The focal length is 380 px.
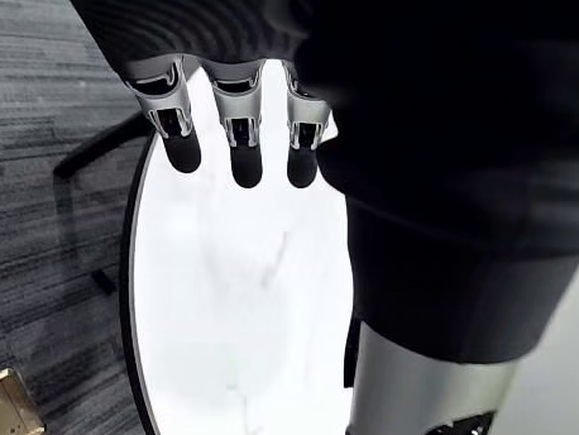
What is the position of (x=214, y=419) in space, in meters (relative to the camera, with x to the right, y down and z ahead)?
(-0.067, 0.181, 0.339)

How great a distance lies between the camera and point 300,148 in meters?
0.17

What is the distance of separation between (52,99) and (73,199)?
0.17 metres

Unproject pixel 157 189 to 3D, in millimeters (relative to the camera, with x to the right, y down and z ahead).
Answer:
(-108, -23, 321)

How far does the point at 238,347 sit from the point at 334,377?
0.561 ft

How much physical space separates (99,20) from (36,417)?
0.70 m

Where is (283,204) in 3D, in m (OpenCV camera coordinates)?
(-0.006, -0.015, 0.441)

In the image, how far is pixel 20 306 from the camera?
0.60 meters

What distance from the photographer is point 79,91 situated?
2.323 feet

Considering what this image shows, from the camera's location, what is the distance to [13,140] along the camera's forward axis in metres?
0.63

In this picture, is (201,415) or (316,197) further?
(316,197)

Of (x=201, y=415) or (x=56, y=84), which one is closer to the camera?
(x=201, y=415)

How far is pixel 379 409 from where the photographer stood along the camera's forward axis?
0.07 m

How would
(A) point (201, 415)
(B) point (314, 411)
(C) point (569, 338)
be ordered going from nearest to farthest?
(A) point (201, 415)
(B) point (314, 411)
(C) point (569, 338)

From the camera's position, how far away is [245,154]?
0.611 ft

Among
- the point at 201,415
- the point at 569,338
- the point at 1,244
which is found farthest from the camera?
the point at 569,338

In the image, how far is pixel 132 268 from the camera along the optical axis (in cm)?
29.9

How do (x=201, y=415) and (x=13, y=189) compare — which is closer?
(x=201, y=415)

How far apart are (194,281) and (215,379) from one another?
0.09 meters

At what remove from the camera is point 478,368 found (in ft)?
0.20

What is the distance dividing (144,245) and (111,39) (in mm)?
234

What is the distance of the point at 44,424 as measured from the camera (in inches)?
23.63
